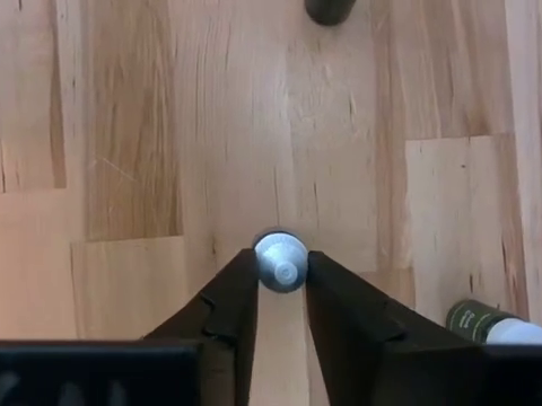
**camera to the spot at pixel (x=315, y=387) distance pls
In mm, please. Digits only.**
139

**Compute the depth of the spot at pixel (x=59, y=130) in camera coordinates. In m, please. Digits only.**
0.136

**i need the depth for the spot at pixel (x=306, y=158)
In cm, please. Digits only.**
14.1

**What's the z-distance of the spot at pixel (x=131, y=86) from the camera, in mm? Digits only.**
138

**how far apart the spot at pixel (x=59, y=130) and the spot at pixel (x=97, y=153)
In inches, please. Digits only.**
0.7

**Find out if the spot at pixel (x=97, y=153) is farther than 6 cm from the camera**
Yes.

